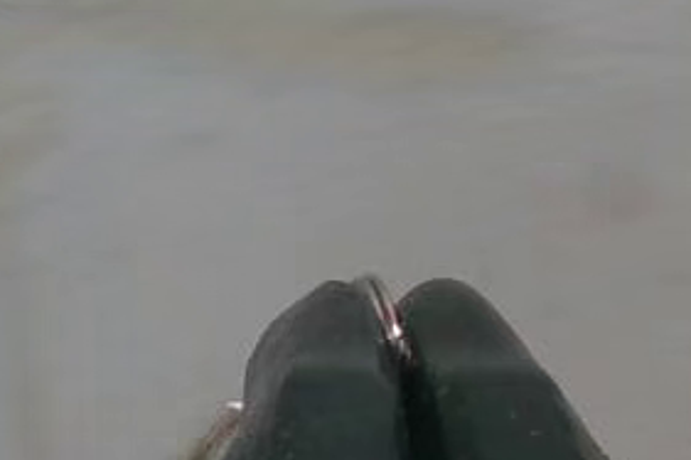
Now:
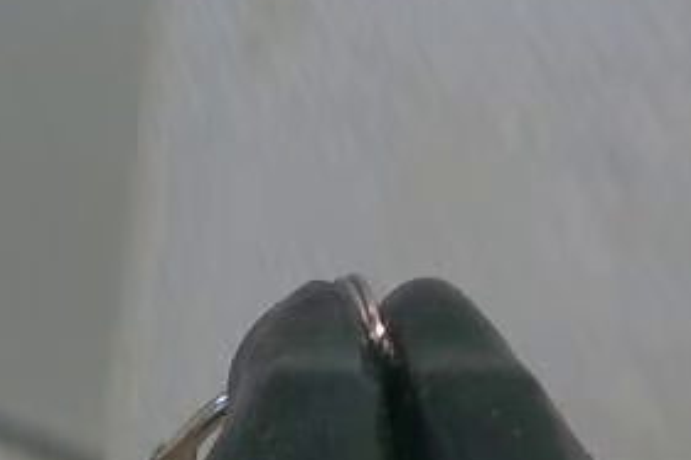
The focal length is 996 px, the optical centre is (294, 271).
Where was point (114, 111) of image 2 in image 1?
out of view
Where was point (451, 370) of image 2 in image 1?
on the gripper
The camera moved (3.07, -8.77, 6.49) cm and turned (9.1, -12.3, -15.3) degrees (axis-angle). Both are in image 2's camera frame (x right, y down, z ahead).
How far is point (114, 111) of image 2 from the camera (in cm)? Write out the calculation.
Match in image 1: out of view, so can't triangulate
Depth ≈ 17.2 cm
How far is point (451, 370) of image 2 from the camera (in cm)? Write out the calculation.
Match in image 1: it moves with the camera, so can't triangulate
Depth ≈ 7.5 cm
